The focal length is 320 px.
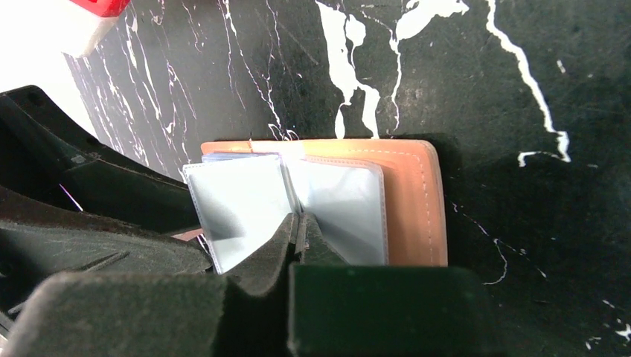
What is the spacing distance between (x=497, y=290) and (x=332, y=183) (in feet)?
0.208

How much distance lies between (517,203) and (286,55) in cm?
9.2

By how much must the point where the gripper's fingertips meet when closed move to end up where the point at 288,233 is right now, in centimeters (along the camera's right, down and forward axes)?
(-0.2, 0.0, -3.6)

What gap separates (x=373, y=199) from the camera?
109 mm

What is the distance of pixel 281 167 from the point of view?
142 millimetres

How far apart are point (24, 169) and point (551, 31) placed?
0.702ft

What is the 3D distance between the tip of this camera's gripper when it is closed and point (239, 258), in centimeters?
4.2

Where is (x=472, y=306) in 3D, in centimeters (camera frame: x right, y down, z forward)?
(1.5, 1.2, 3.1)

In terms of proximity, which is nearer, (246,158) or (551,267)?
(551,267)

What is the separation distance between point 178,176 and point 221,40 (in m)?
0.168

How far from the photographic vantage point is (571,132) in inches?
2.63

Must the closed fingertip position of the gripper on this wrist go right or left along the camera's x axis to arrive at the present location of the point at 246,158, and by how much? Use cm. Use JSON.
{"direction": "left", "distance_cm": 2.4}

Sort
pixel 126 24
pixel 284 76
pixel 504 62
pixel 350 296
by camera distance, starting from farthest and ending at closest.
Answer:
pixel 126 24, pixel 284 76, pixel 504 62, pixel 350 296

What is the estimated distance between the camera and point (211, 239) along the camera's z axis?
166mm

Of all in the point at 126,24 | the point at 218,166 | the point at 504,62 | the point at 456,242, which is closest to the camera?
the point at 504,62

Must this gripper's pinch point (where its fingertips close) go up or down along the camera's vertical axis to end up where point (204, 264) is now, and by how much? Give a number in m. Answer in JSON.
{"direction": "down", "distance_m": 0.022}

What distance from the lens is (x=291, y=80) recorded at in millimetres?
125

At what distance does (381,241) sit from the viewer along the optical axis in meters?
0.112

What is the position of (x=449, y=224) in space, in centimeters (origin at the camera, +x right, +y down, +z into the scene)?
(4.1, 1.3, 9.8)

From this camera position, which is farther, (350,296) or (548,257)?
(548,257)

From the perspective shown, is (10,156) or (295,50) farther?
(10,156)

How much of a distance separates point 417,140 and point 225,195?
98 millimetres

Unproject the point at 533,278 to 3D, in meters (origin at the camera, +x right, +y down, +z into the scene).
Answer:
(0.058, 0.026, 0.085)

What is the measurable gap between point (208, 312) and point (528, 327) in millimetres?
98

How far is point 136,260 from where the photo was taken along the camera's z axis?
0.145 meters

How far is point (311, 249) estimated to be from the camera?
0.312 feet

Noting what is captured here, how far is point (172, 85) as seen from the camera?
215mm
